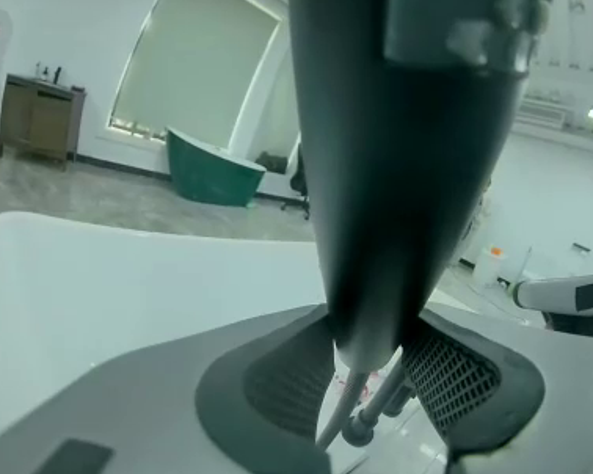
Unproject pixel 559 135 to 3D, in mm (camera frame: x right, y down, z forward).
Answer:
(3728, -1292, 1878)

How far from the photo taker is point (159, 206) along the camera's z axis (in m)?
2.294

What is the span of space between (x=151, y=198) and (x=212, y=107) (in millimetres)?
1499

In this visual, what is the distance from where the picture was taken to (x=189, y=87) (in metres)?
2.672

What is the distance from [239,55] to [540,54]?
12.443ft

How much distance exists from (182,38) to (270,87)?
1.377m

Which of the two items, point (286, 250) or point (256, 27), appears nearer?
point (286, 250)

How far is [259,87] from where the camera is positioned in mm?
3055

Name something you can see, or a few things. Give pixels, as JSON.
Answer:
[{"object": "hose fittings", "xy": [360, 429]}]

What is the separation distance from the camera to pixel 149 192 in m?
2.501

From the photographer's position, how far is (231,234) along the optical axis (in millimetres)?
2306

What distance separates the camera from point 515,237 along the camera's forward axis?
2.763 meters

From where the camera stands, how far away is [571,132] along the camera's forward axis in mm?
1759

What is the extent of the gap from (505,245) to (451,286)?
1497 mm

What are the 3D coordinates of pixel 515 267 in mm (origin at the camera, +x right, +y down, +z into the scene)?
(3302, 666, 2762)

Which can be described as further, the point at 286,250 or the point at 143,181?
the point at 143,181

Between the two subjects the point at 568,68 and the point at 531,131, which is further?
the point at 531,131

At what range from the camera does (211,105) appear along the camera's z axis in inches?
115.54
